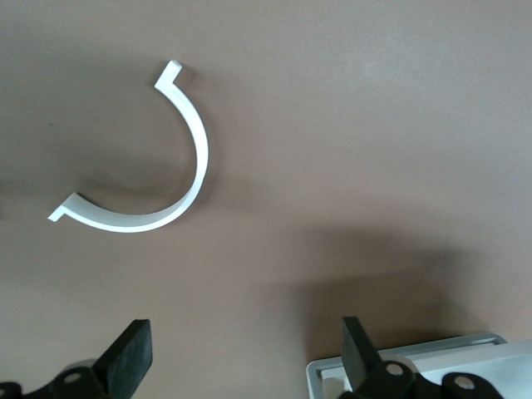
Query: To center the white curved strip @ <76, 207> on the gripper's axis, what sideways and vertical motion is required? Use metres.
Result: left: 0.178 meters, up: 0.045 meters
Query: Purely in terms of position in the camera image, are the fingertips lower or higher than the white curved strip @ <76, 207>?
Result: lower
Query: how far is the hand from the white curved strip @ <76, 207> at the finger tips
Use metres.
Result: 0.240 meters
